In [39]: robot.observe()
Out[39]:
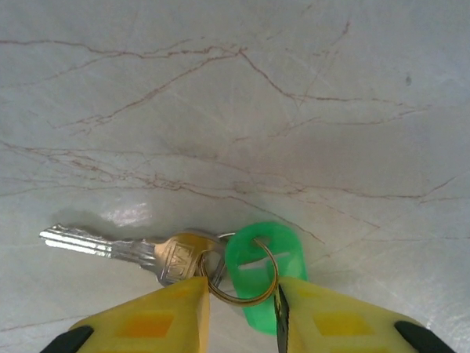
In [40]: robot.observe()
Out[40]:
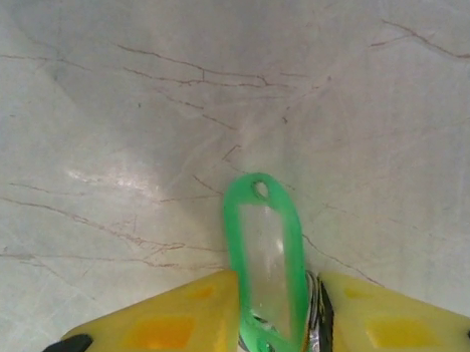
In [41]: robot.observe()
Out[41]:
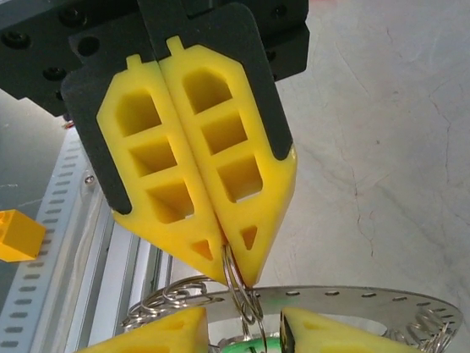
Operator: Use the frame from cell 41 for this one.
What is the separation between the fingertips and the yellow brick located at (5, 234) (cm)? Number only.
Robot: 26.0
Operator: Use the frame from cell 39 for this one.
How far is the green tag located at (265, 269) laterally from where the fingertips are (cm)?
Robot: right 0.7
